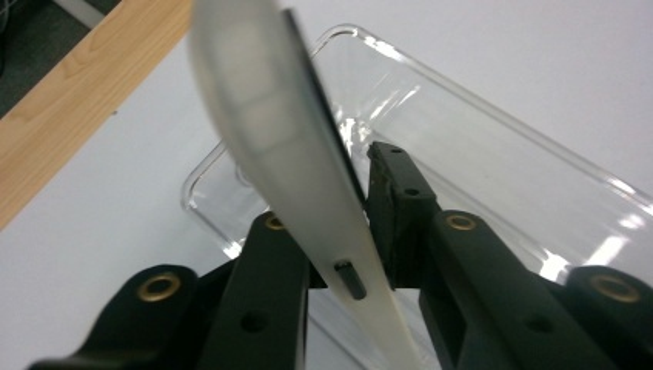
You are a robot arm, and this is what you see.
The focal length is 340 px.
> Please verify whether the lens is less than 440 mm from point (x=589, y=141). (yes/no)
yes
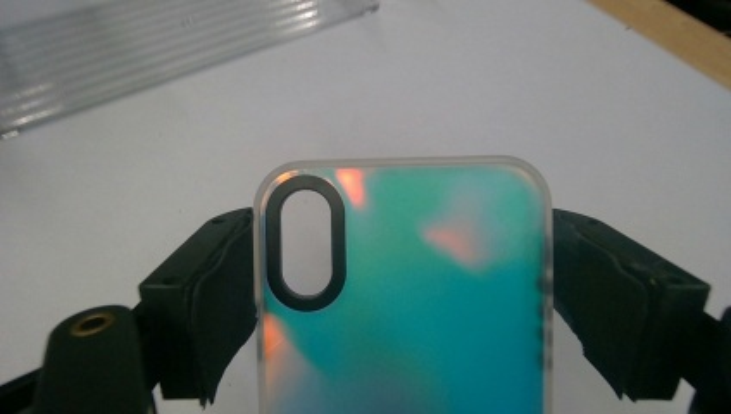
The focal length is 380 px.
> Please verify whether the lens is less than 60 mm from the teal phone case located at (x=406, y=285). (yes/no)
no
